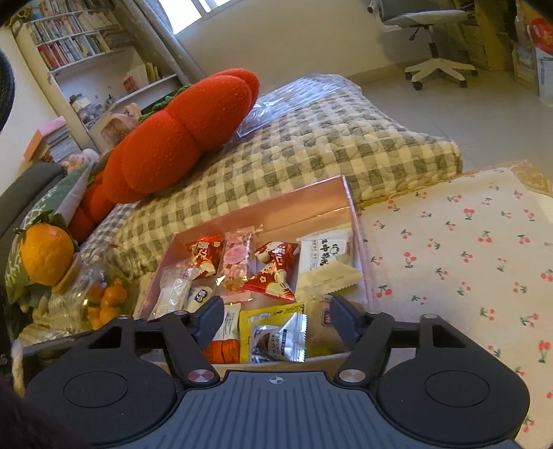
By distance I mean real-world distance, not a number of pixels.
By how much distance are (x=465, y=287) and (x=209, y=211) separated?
1.031ft

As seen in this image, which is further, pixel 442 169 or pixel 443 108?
pixel 443 108

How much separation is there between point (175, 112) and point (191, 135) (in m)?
0.05

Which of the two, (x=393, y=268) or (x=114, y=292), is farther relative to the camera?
(x=114, y=292)

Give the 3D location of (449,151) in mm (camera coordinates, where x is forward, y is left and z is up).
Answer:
(251, -211, 106)

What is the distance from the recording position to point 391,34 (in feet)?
4.39

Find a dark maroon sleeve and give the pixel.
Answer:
(31, 425)

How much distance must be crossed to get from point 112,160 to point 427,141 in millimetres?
492

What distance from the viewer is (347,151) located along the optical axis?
0.29 m

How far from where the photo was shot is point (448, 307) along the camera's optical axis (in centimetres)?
16.4

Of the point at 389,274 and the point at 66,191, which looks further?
the point at 66,191

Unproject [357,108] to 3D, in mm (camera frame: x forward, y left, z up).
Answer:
(340, -121, 195)

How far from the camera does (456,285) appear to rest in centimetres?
17.2

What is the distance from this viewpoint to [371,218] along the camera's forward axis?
0.27 metres

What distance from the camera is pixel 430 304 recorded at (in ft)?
0.57

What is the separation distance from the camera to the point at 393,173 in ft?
0.90

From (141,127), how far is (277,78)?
1.80 meters

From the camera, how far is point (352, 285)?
21.3 cm
